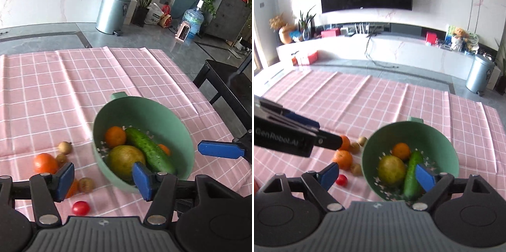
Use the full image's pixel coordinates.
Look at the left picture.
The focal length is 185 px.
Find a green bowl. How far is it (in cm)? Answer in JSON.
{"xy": [176, 125], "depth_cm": 35.7}
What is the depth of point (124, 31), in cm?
165.2
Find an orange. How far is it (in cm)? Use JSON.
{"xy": [115, 136], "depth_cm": 34.9}
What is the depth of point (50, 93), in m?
0.422
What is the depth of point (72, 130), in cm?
37.4
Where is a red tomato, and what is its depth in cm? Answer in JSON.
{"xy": [81, 208], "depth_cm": 26.7}
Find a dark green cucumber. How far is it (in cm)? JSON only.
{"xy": [148, 150], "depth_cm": 31.4}
